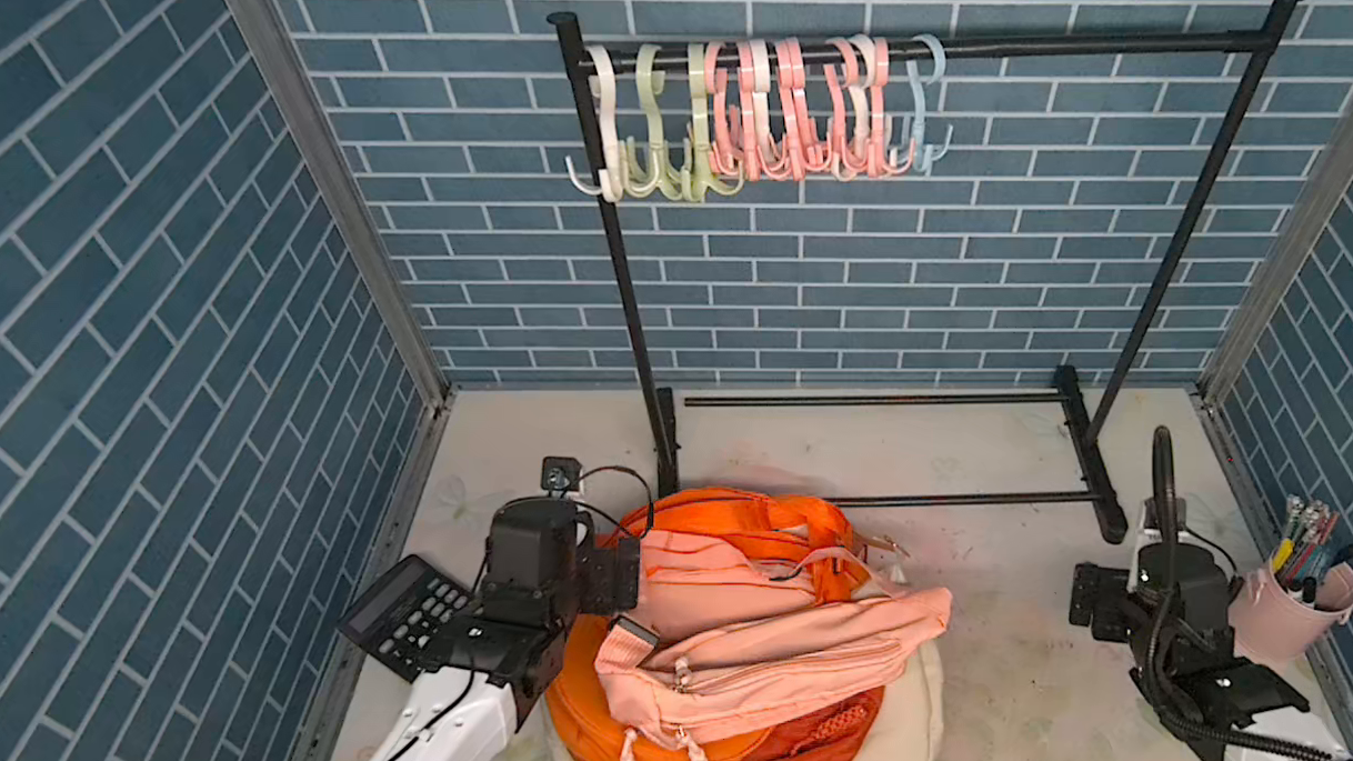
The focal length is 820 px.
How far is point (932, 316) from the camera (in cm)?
117.3
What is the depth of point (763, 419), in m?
1.208
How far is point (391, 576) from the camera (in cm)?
97.6
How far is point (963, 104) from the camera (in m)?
0.935
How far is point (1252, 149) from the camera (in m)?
0.987
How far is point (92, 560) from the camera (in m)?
0.654
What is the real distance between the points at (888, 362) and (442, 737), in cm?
87.3
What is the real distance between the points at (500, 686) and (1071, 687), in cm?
65.1
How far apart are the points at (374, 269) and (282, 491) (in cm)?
32.9
